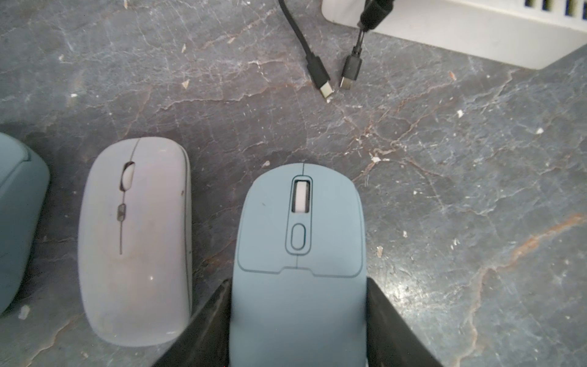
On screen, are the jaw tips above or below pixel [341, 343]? above
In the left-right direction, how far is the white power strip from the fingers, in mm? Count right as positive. +131
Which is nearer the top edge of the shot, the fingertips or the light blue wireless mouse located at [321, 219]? the light blue wireless mouse located at [321, 219]
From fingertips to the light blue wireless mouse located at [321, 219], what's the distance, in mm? 35
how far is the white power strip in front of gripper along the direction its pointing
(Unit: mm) 77
